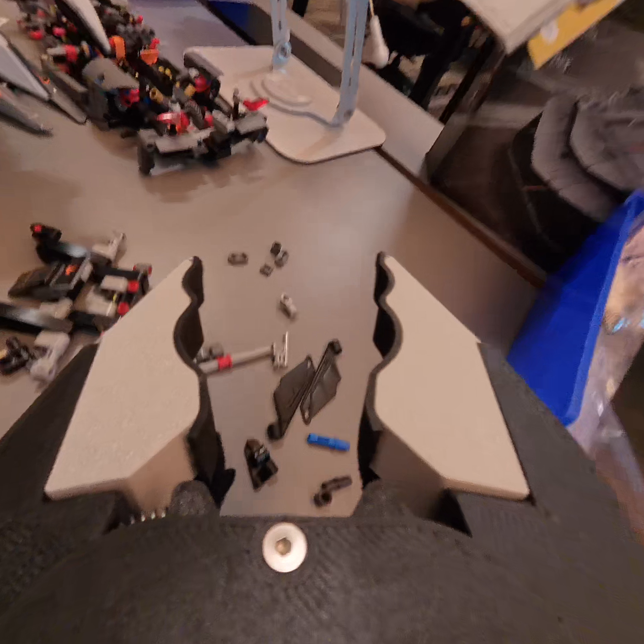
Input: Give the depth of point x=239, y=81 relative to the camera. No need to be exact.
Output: Around 40 cm.
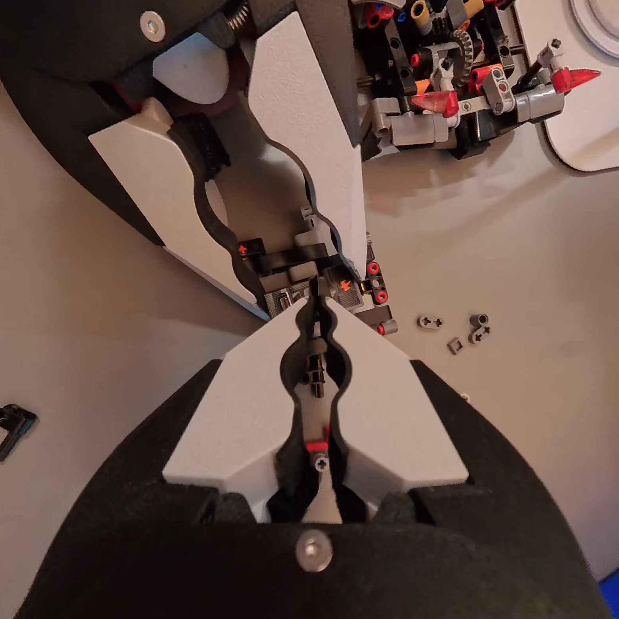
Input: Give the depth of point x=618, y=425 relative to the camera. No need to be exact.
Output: Around 20 cm.
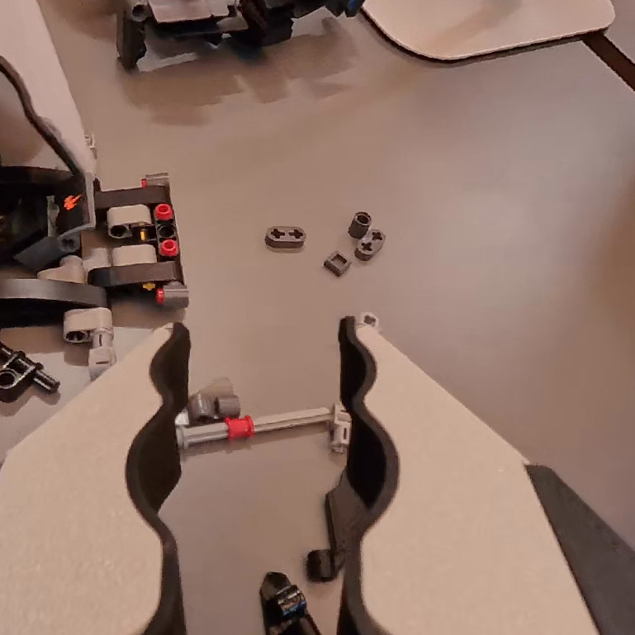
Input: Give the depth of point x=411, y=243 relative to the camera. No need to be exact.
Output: Around 28 cm.
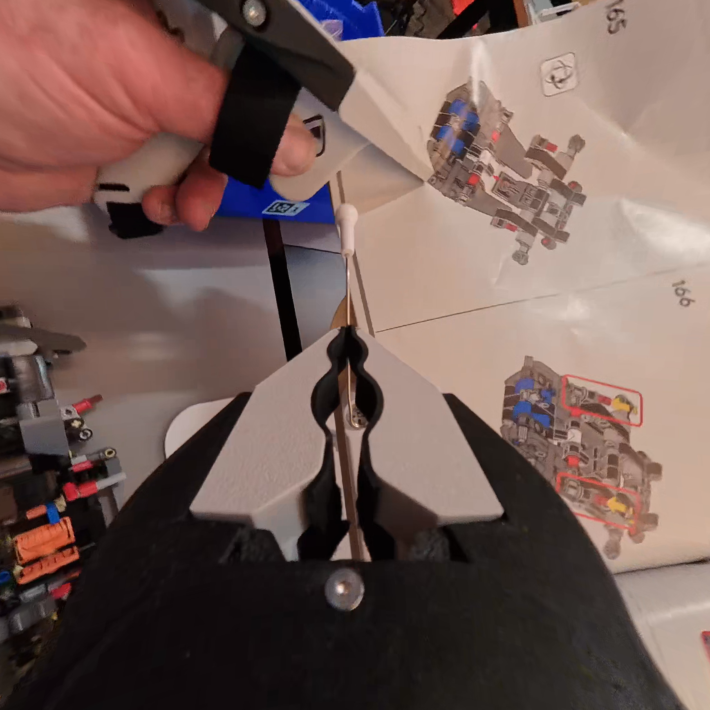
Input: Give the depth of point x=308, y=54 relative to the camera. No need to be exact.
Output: Around 11 cm.
